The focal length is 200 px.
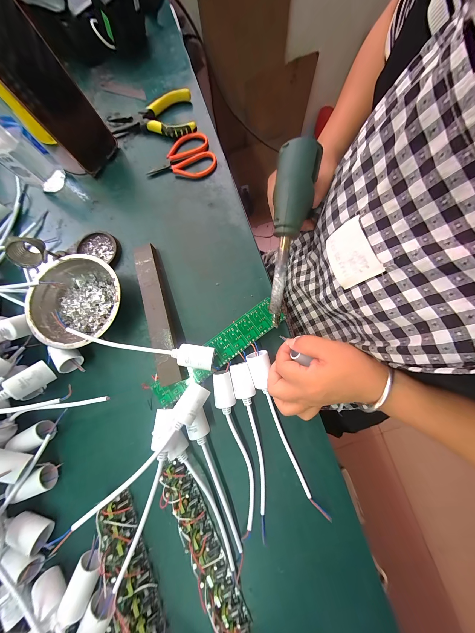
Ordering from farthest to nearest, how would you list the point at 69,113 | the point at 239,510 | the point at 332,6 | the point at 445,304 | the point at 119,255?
the point at 332,6 → the point at 69,113 → the point at 119,255 → the point at 239,510 → the point at 445,304

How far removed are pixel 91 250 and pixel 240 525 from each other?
0.444 meters

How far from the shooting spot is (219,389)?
0.253 m

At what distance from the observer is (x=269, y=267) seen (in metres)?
0.357

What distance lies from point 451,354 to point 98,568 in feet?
1.318

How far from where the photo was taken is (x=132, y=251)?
0.317m

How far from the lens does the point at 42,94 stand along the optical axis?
445 millimetres

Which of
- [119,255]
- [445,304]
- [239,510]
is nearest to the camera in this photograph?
[445,304]

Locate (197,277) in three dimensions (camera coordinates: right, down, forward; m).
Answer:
(-0.063, -0.061, 0.310)

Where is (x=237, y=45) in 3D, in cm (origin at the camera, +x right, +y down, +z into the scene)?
(-0.1, -70.9, 52.3)

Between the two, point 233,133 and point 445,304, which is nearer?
point 445,304

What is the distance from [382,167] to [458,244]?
83 millimetres

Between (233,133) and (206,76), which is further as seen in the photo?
(233,133)

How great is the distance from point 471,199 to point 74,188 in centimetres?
50.0

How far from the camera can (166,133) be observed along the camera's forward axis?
335 millimetres

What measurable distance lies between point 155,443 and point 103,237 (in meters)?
0.312

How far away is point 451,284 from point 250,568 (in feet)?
1.189

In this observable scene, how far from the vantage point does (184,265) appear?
316 mm

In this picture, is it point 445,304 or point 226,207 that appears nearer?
point 445,304

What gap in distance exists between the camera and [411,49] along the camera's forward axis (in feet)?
0.547

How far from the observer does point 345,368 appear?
0.199 metres

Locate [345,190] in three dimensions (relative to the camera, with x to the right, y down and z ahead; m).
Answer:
(0.102, -0.118, 0.188)

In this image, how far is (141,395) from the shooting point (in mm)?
285
